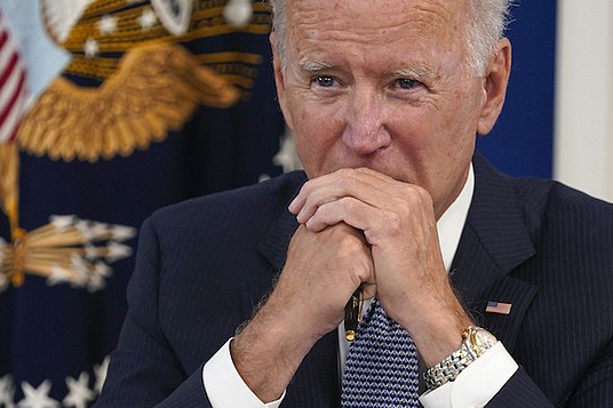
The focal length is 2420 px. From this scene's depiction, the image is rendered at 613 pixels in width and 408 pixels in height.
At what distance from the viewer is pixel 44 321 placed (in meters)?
5.62

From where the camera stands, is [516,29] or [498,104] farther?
[516,29]

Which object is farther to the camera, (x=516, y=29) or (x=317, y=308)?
(x=516, y=29)

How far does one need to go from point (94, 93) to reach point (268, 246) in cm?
176

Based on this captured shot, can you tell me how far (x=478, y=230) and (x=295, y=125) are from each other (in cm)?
43

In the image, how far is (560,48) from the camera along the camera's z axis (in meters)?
5.95

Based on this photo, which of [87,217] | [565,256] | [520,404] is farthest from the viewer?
[87,217]

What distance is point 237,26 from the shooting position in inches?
225

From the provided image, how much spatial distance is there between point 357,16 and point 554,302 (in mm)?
636

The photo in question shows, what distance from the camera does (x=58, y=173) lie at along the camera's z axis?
5589 millimetres

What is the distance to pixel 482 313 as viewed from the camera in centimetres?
367

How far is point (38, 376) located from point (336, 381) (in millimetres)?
2017

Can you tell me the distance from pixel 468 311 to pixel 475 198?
298 millimetres

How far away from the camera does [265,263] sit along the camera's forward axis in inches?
154

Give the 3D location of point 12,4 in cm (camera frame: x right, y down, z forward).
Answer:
(-68, -46, 561)

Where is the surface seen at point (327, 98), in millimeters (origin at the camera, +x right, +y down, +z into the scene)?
(30, -148, 3414)

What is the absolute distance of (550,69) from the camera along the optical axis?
6.06 meters

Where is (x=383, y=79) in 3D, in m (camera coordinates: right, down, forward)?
(0.11, -0.17, 3.34)

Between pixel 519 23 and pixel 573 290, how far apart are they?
245cm

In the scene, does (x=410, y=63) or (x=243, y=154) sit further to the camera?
(x=243, y=154)

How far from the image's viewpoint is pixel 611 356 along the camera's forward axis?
356 centimetres

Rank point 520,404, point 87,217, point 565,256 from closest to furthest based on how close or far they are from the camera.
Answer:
point 520,404, point 565,256, point 87,217

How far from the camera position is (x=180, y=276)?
12.8 feet
